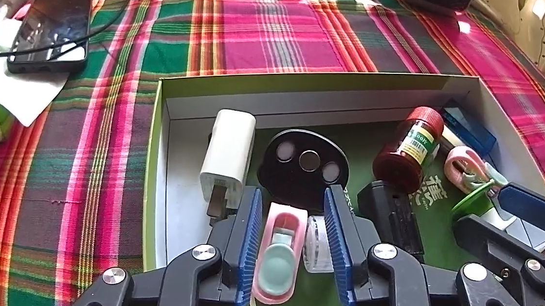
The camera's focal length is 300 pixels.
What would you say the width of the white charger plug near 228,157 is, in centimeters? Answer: 2.0 centimeters
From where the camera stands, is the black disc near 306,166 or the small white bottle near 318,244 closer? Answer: the small white bottle
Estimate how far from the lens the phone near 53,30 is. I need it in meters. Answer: 0.203 meters
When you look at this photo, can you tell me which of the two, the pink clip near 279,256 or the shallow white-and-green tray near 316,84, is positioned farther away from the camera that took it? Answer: the shallow white-and-green tray
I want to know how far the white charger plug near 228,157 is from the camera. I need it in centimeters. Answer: 13.4 centimeters
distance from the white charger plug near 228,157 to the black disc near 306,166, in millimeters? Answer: 39 millimeters
